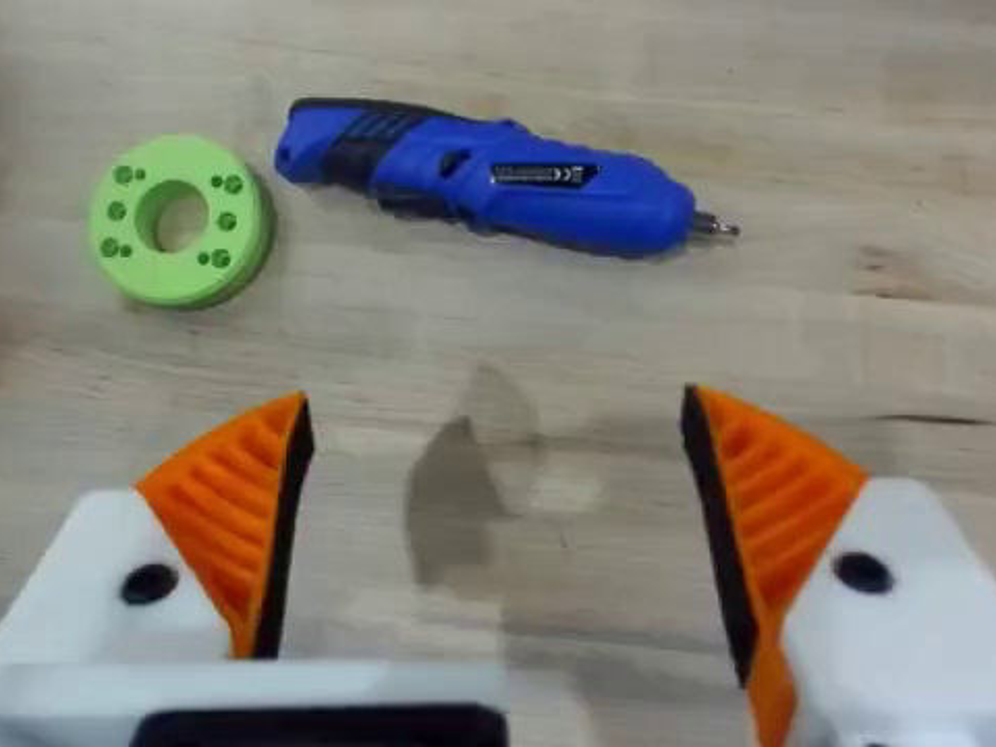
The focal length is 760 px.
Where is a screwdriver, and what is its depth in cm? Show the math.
Position in the image: (447, 167)
Edge pixels: (283, 136), (719, 218)
Size in the image = √((719 - 283)² + (218 - 136)²) = 444 px
Physical size ≈ 21.8 cm
Depth = focal length · physical size / size in the image = 760 · 21.8 / 444 = 37.3 cm
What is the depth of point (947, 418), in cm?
36.6
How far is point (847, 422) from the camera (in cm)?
36.9
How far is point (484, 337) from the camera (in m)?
0.38
